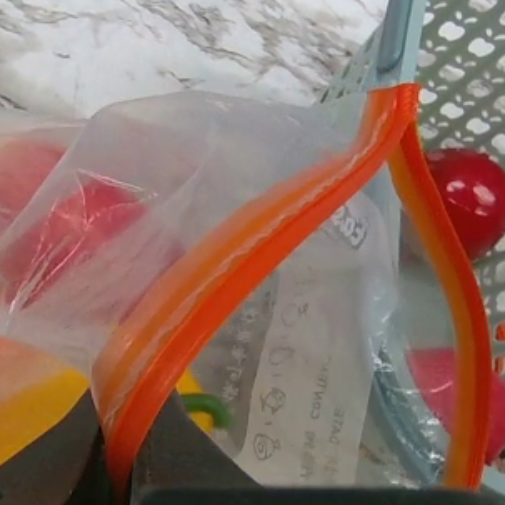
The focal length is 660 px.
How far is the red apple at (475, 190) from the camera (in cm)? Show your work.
Real size: about 6.5 cm
Edges: (459, 149), (497, 243)
Size in pixels = sqrt((497 - 459)^2 + (243 - 149)^2) = 101 px
Distance from the camera = focal length * real size / size in pixels = 660 * 6.5 / 101 = 42.5 cm
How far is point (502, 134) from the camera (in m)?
0.42
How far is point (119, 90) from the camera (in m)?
0.42
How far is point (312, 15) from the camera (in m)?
0.51
